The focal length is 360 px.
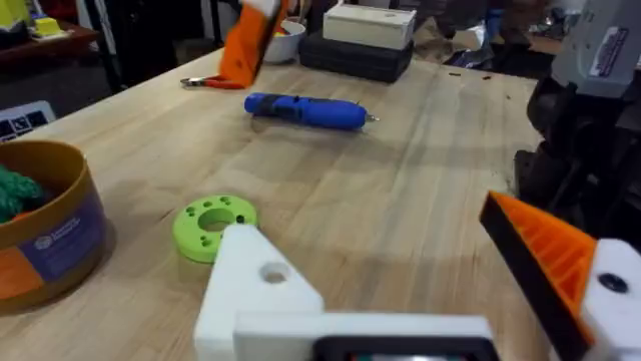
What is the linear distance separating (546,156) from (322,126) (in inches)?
12.83

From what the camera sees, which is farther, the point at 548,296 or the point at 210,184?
the point at 210,184

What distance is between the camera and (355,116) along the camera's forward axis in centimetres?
57.6

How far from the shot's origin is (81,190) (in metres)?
0.305

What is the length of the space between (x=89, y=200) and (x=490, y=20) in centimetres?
187.8

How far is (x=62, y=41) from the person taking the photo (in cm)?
131.8

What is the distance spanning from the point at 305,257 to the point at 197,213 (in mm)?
127

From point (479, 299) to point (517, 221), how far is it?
0.662 ft

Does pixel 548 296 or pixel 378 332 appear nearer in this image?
pixel 378 332

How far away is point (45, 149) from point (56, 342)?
181mm

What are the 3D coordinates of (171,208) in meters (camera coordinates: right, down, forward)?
(-0.172, 0.028, 0.431)

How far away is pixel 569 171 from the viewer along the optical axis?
39.9 cm

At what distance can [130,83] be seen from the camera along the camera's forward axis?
8.989ft

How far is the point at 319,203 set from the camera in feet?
1.475

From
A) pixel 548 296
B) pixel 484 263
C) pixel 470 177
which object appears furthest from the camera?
pixel 470 177

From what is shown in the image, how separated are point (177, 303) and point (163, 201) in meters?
0.155

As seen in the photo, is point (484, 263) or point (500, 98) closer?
point (484, 263)

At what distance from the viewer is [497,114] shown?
2.249 feet

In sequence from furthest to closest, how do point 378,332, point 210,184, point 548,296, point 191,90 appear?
point 191,90, point 210,184, point 548,296, point 378,332

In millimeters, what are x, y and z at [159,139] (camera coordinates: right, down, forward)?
(-241, -68, 558)

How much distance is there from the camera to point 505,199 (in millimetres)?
182

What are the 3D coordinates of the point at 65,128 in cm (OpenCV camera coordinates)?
(-39.6, -8.7, 57.4)

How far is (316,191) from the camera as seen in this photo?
1.542 feet
